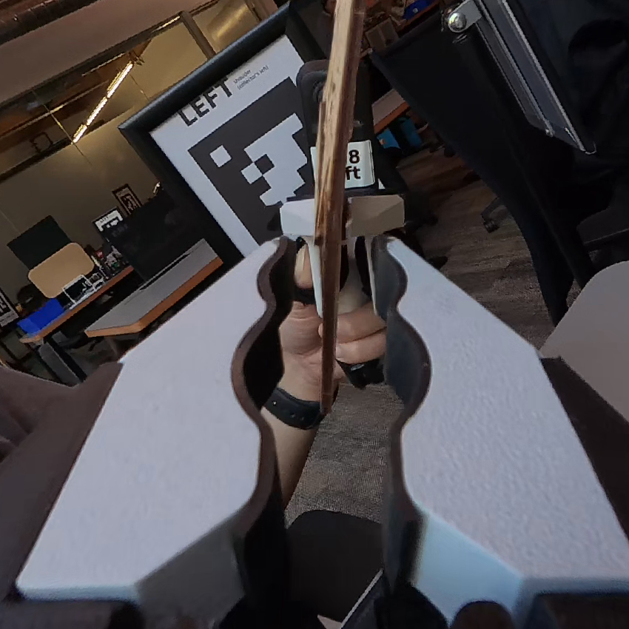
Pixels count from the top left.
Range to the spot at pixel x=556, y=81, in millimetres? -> Depth: 483 millimetres.
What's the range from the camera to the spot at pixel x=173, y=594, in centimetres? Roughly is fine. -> The camera is 7 centimetres from the spot at pixel x=173, y=594.
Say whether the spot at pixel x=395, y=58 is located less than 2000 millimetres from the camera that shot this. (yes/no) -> Yes.
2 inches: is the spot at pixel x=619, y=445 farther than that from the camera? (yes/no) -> Yes.
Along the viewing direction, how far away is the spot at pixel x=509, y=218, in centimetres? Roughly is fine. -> The camera is 280 centimetres from the spot at pixel x=509, y=218.
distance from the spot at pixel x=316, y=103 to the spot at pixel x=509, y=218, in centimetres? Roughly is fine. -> Around 264 centimetres, point to point.
